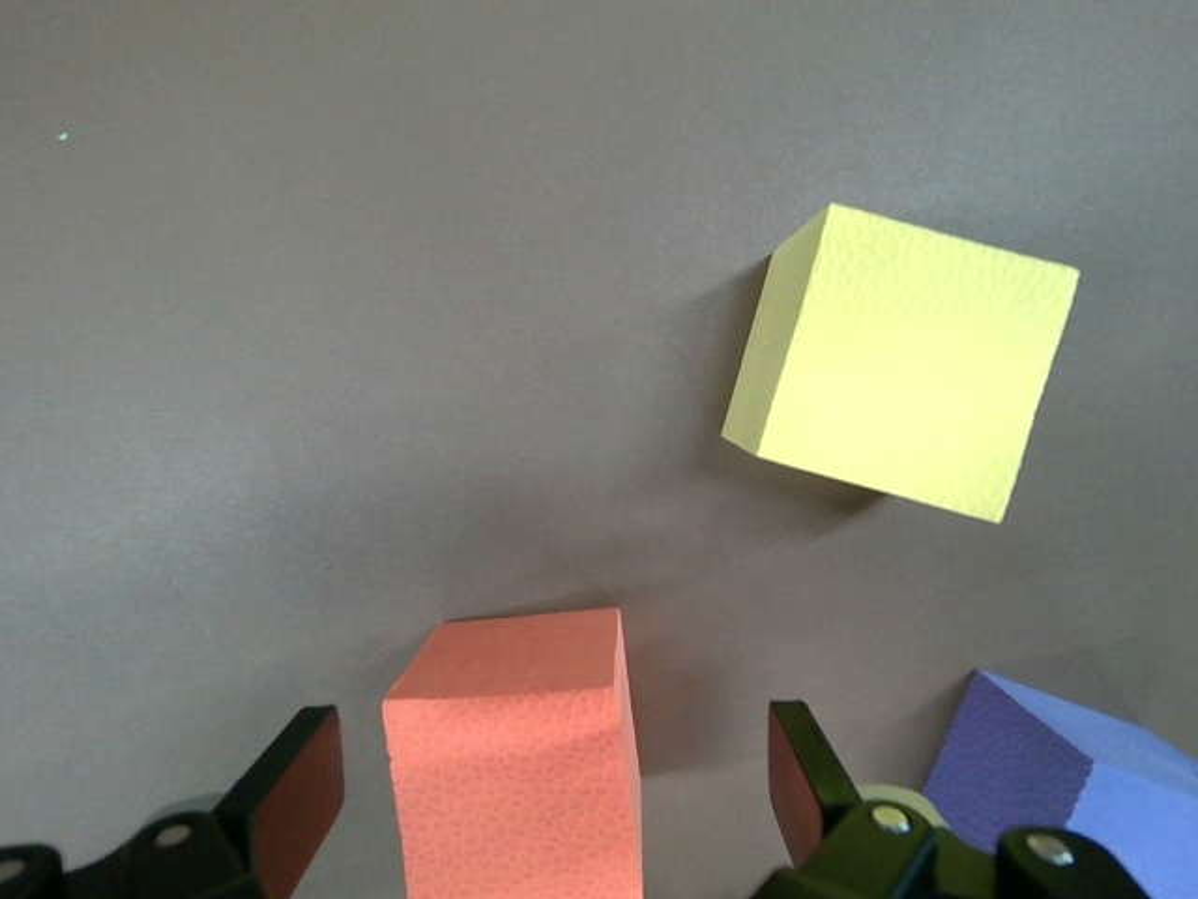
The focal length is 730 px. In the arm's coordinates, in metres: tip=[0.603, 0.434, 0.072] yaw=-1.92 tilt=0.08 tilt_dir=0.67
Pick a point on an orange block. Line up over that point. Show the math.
Orange block: at (515, 759)
Going straight down, the gripper lands at: (563, 686)
Error right in the image ≈ -0.012 m
Error up in the image ≈ -0.017 m
Image right, in the arm's axes = (cos(yaw), sin(yaw)) = (cos(-1.92), sin(-1.92)) = (-0.342, -0.940)
Image up, in the arm's axes = (-sin(yaw), cos(yaw)) = (0.940, -0.342)
Move = error right × image right + error up × image up = -0.012 × (-0.342, -0.940) + (-0.017) × (0.940, -0.342) = (-0.012, 0.017) m
Target = tip + move = (0.603, 0.434) + (-0.012, 0.017) = (0.591, 0.451) m
Length of the move = √((-0.012)² + 0.017²) = 0.021 m
Lined up before the move (within 0.02 m)? 0.021 ≥ 0.02, so no
